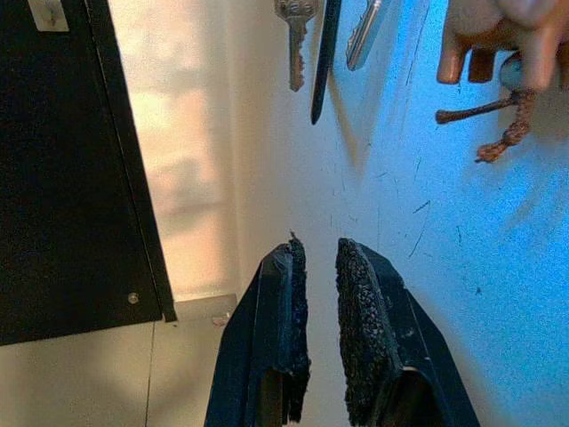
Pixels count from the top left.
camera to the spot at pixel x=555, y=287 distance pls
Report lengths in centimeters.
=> 8.4 cm, roughly.
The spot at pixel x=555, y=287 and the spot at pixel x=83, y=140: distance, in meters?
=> I get 0.803 m.
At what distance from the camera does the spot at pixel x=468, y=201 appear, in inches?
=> 4.3 in.
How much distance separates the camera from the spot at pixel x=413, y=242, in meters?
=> Roughly 0.138 m.
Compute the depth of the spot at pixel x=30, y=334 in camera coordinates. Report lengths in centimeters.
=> 91.4 cm.
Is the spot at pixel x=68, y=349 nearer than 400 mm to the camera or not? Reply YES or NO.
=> NO
